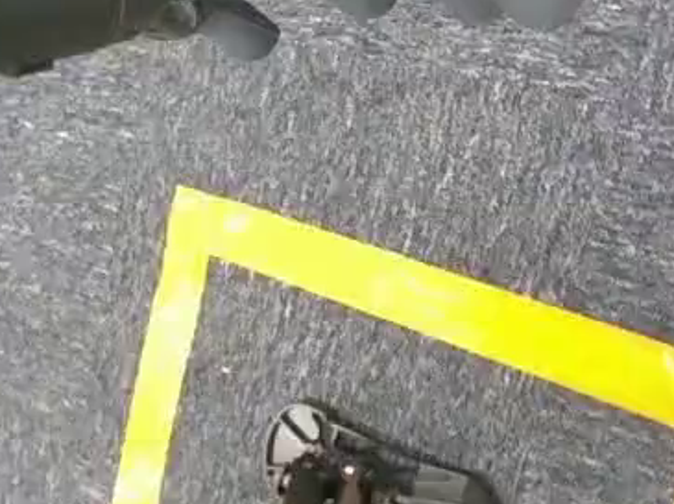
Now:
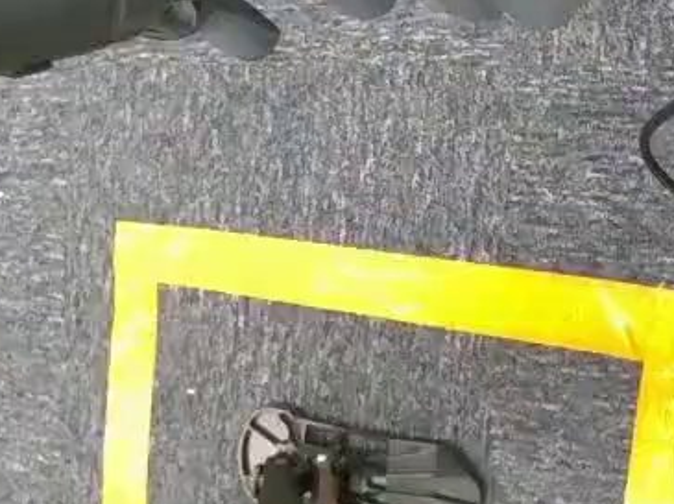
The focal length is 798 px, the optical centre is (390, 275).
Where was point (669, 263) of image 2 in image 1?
out of view
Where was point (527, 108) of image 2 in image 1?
[624, 152]
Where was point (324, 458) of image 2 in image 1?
[352, 470]
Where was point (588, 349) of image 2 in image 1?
[642, 413]
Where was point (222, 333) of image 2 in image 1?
[267, 318]
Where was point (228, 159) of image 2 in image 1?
[301, 144]
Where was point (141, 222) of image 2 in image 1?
[201, 191]
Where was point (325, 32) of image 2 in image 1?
[424, 32]
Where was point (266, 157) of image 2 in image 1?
[341, 150]
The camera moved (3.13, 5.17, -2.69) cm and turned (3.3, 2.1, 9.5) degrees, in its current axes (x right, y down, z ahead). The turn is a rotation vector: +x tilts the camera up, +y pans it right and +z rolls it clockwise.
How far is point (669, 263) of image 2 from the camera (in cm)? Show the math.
Same point in image 1: out of view, so can't triangulate
Depth by eye: about 62.5 cm
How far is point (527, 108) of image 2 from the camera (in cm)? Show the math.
Same point in image 1: (624, 152)
Lens distortion: small
With the camera's turn undone = (624, 152) rotated by (-3.3, -2.1, -9.5) degrees = (572, 166)
Shift in y = 166 - 108 = 58 px
Pixels from centre = 166 - 275 = -109 px
Depth = (focal length * move down - pixels from centre * move ahead) / shift = (798 * 5.17 - (-109) * (-2.69)) / 58 = (4125.66 - 293.21) / 58 = 3832.45 / 58 = 66.1 cm
